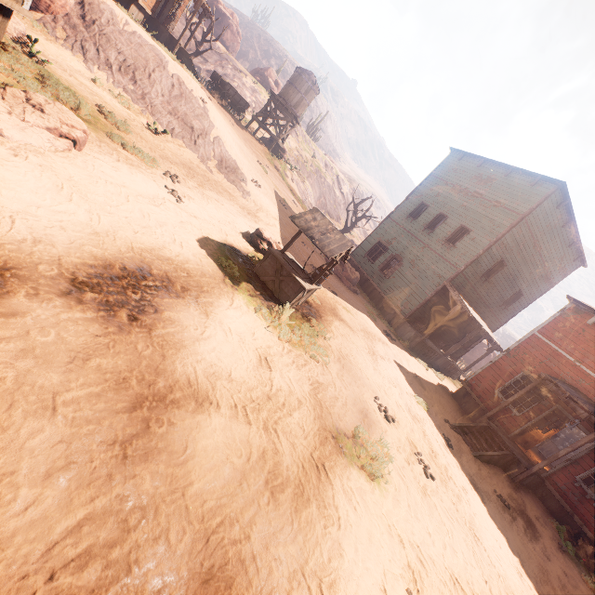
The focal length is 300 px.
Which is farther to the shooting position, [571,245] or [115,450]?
[571,245]

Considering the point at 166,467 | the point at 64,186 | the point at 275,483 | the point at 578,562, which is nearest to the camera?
the point at 166,467

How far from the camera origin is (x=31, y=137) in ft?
16.8

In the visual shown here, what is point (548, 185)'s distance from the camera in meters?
15.3

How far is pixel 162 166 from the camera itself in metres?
9.22

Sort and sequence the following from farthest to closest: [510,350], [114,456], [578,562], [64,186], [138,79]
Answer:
[510,350]
[138,79]
[578,562]
[64,186]
[114,456]

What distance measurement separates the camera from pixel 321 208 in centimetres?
4006

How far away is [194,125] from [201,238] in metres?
8.94

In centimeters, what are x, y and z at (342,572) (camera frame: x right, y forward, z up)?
(48, 316, -292)

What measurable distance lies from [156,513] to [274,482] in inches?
54.5

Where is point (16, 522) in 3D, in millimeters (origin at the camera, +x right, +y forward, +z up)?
(-1780, 1883, -1421)

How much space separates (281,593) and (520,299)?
23175 millimetres

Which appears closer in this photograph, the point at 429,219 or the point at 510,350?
the point at 510,350

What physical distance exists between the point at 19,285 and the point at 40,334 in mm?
652

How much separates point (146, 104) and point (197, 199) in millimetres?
6374

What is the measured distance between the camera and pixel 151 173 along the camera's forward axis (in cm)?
817

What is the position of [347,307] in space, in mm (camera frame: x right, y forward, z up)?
(2266, 13555, -445)

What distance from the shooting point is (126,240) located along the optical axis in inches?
197

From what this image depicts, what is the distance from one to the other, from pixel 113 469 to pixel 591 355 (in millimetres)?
16638

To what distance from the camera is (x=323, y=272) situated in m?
8.04

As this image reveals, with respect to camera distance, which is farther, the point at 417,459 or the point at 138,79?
the point at 138,79

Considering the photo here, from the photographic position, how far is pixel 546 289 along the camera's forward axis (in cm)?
2012

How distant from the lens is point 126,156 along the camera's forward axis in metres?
7.74
